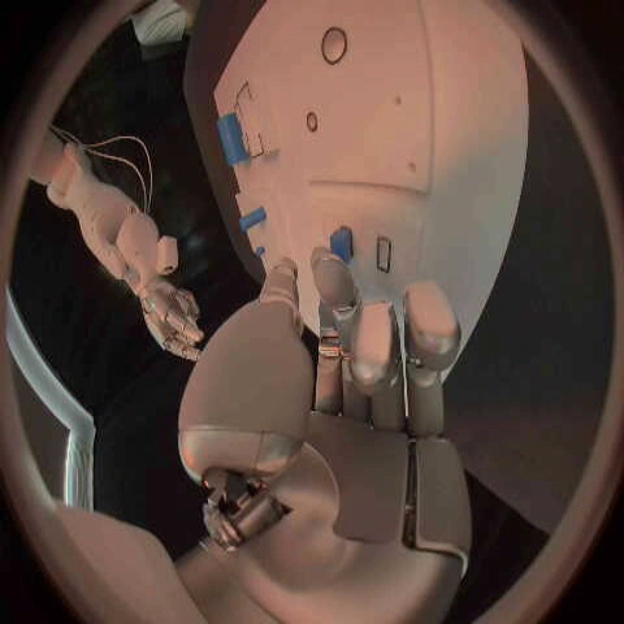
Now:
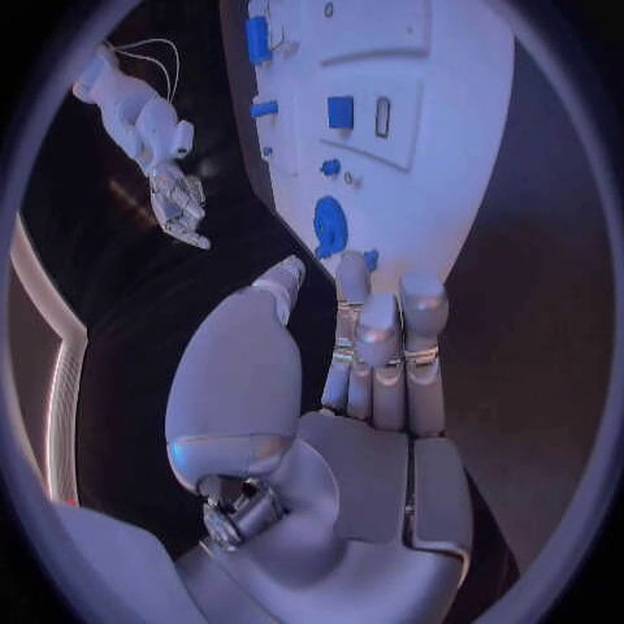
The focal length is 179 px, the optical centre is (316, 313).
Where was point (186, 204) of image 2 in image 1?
[183, 328]
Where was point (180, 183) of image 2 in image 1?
[172, 301]
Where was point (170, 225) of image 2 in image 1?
[169, 343]
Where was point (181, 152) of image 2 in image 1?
[167, 270]
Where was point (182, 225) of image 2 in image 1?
[181, 341]
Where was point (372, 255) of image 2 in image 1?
hidden
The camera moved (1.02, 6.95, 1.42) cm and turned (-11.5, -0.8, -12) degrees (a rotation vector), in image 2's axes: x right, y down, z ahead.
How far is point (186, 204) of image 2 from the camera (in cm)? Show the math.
Match in image 1: (183, 328)
Lens distortion: too large to triangulate
Depth by eye ≈ 23.6 cm
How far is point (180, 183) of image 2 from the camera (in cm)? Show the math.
Match in image 1: (172, 301)
Lens distortion: too large to triangulate
Depth by eye ≈ 23.5 cm
